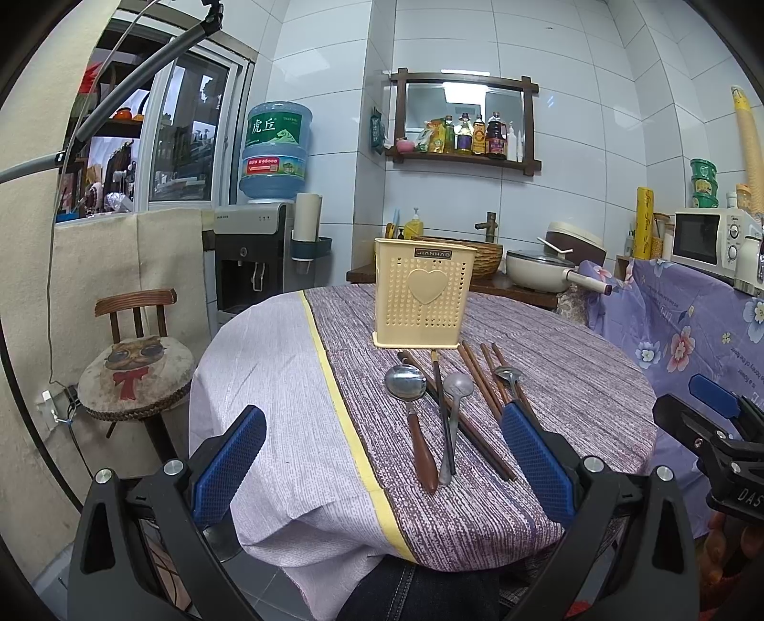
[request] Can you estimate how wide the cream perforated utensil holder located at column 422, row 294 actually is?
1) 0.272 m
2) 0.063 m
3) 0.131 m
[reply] 3
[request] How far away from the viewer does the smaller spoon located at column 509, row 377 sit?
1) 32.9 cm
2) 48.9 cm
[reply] 1
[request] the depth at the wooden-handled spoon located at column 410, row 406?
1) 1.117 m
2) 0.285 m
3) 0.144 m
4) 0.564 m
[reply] 2
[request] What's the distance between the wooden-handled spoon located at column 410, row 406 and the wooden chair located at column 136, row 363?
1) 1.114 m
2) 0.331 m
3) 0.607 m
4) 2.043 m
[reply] 3
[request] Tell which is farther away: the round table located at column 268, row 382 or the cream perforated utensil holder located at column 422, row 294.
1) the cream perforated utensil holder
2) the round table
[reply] 1
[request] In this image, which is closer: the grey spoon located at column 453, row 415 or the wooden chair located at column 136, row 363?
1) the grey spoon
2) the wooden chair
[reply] 1
